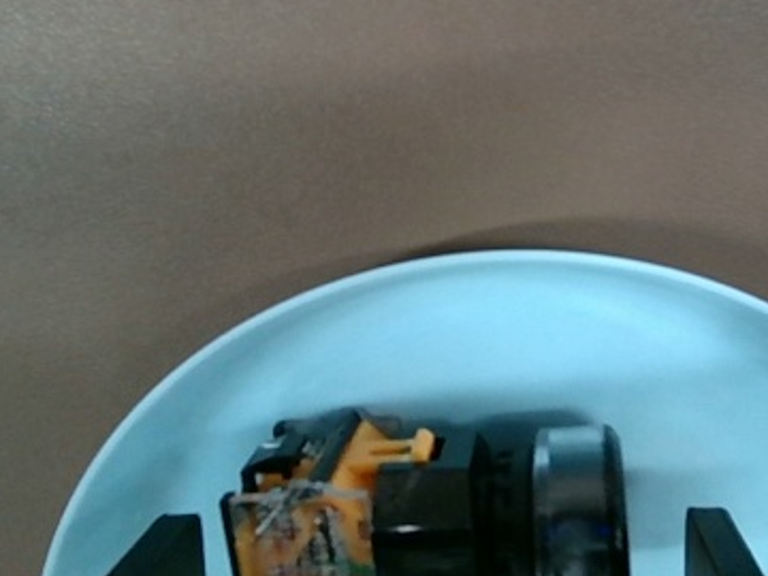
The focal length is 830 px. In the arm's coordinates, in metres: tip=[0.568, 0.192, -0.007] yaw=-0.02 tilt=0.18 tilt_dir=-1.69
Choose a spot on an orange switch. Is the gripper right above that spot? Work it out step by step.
Orange switch: pixel (434, 557)
Where the gripper would land: (449, 528)
Error right in the image ≈ 0.001 m
Error up in the image ≈ 0.015 m, ignoring height (the point only appears below the landing spot because of the viewpoint)
Image right, in the arm's axes = (cos(yaw), sin(yaw)) = (cos(-0.02), sin(-0.02)) = (1.000, -0.020)
Image up, in the arm's axes = (-sin(yaw), cos(yaw)) = (0.020, 1.000)
Move = error right × image right + error up × image up = 0.001 × (1.000, -0.020) + 0.015 × (0.020, 1.000) = (0.001, 0.015) m
Goal = tip + move = (0.568, 0.192) + (0.001, 0.015) = (0.569, 0.207) m
Distance to move = √(0.001² + 0.015²) = 0.015 m
Lined up (within 0.02 m)? 0.015 < 0.02, so yes
